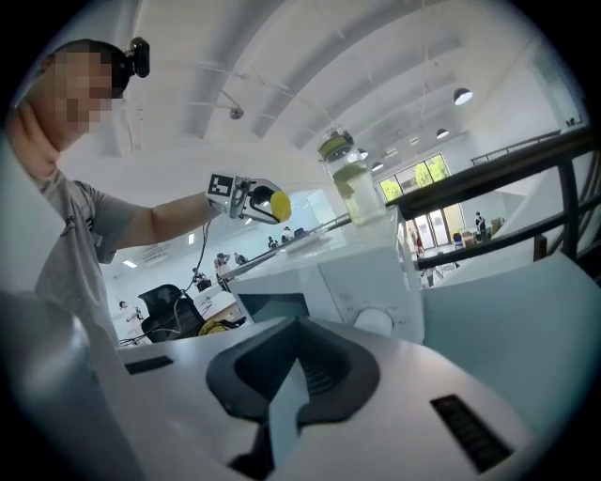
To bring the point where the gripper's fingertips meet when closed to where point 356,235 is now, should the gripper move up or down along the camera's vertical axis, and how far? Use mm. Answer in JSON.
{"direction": "up", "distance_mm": 67}

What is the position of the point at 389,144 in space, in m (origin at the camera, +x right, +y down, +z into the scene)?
(3.512, -4.030, 4.390)

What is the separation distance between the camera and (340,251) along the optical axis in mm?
149

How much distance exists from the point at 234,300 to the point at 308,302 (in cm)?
137.0

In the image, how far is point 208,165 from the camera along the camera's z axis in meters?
2.109

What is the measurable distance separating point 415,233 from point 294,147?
7.198 m

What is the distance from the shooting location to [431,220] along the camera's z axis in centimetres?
564.9

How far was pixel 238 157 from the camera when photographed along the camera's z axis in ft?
8.509

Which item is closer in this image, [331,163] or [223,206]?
[331,163]

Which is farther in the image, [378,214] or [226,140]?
[226,140]

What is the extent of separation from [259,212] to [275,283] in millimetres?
196

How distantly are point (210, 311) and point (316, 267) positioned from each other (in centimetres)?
150.8

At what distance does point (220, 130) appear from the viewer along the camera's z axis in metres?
2.124

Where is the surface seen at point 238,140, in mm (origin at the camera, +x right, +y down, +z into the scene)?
(-1374, -2342, 2590)

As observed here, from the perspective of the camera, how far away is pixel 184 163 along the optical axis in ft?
5.951

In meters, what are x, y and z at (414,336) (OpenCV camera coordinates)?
(0.119, 0.095, 0.109)

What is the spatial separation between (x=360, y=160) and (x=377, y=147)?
22.046ft

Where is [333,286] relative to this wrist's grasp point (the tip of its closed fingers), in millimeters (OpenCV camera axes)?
(42, -10, 39)

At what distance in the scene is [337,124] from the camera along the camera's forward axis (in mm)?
3352

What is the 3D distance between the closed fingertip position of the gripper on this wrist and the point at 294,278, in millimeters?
75

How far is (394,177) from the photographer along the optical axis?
574.7 centimetres

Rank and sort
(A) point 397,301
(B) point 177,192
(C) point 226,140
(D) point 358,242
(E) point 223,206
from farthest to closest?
(C) point 226,140
(B) point 177,192
(E) point 223,206
(D) point 358,242
(A) point 397,301

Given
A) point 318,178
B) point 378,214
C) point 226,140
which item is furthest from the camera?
point 318,178

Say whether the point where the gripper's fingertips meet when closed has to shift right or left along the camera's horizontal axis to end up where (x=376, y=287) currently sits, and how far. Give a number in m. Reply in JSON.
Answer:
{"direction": "right", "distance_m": 0.075}

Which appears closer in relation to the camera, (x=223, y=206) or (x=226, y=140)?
(x=223, y=206)

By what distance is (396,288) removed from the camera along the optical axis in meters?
0.106

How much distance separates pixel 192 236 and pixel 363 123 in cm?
741.2
